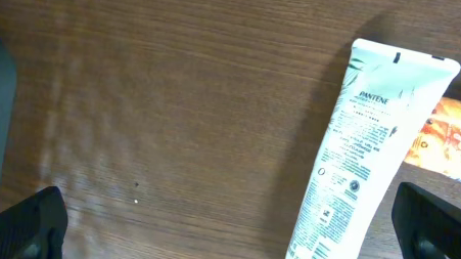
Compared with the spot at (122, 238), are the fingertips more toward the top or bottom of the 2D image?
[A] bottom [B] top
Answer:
B
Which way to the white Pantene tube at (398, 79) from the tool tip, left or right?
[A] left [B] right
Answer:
B
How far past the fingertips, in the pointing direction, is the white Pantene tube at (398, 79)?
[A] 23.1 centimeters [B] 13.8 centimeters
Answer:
B
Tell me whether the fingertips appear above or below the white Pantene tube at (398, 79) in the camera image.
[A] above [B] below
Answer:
B
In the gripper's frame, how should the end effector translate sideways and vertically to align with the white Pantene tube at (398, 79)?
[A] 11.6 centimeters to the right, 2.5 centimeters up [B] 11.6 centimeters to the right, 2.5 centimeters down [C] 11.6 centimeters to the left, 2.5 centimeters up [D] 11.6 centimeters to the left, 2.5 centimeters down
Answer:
B
